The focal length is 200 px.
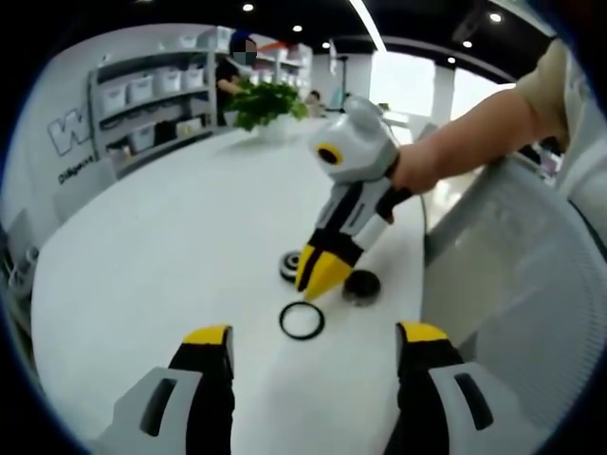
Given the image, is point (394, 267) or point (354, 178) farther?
point (394, 267)

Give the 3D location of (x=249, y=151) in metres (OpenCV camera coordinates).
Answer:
(-0.234, -0.316, 0.712)

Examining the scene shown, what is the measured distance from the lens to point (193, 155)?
745mm

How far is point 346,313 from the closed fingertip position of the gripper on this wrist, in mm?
99

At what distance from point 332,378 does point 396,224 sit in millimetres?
271

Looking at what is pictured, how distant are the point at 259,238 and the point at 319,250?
12.5 cm

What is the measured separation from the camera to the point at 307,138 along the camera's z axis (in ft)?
2.83

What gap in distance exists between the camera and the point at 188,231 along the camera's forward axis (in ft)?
1.03

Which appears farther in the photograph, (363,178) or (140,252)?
(140,252)

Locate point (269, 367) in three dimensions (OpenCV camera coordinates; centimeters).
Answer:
(-3.8, 12.5, 15.5)

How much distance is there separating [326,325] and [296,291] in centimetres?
5.5

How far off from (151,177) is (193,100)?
2.34 m

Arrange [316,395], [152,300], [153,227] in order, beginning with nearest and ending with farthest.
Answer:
1. [316,395]
2. [152,300]
3. [153,227]

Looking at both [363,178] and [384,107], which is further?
[384,107]

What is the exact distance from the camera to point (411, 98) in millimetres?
3579

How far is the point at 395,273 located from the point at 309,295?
128 mm

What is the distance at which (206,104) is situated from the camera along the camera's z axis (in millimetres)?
2180

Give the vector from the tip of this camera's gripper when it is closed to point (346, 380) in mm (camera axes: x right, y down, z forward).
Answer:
(30, 76, 29)

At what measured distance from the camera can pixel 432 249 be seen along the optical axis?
295mm

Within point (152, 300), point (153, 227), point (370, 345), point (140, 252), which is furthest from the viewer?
point (153, 227)

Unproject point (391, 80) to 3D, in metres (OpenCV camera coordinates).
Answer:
(1.947, -3.670, 3.521)

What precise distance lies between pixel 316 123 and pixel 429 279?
133.1 cm

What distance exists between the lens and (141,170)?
694 mm

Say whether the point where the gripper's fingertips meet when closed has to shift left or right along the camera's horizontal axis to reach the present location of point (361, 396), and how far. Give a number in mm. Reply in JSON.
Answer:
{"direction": "right", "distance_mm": 42}

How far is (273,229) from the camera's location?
1.043 ft

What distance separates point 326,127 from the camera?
0.17 meters

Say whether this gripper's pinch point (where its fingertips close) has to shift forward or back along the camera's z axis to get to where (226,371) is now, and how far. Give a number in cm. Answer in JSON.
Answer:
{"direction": "back", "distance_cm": 5.1}
